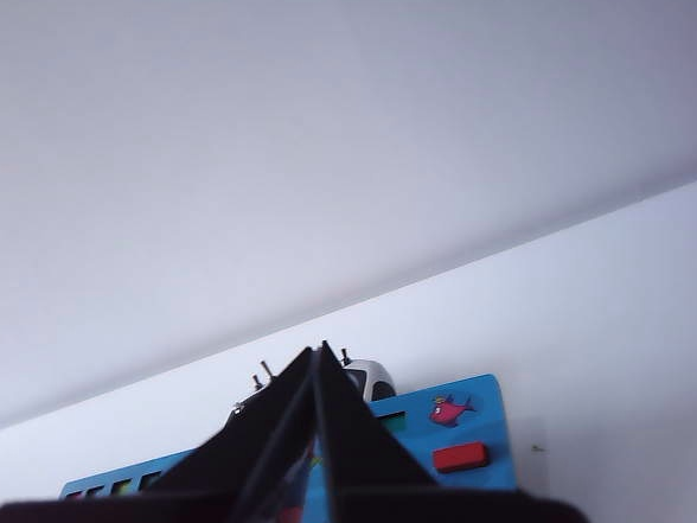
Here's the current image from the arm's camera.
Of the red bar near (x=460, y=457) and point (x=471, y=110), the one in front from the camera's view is the red bar near (x=460, y=457).
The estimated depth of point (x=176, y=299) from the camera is 0.762 meters.
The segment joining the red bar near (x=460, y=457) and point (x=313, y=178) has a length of 0.385 meters.
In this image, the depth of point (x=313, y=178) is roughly 0.627 meters.
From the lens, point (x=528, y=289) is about 0.542 meters away.
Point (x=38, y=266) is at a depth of 0.751 meters.
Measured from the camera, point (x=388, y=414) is 0.379 meters away.
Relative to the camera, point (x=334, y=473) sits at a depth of 0.080 meters.
